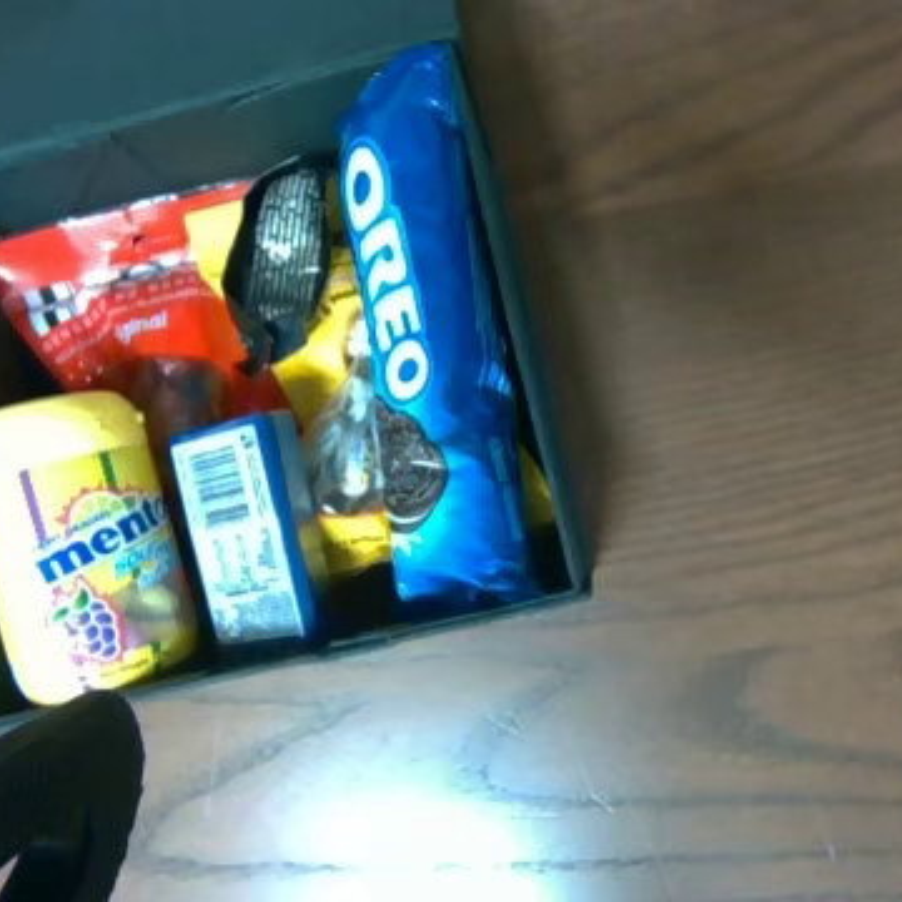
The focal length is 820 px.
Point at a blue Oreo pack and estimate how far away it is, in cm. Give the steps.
Pixel: (444, 389)
Opposite edges: (393, 60), (471, 601)
Size in pixels = √((471 − 393)² + (601 − 60)²) = 547 px
Actual size ≈ 16.6 cm
Distance = focal length × actual size / size in pixels = 820 × 16.6 / 547 = 24.9 cm
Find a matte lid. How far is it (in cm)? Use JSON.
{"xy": [43, 73], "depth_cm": 27.2}
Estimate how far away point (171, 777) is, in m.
0.320
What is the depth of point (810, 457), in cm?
31.0
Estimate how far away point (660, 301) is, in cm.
32.1
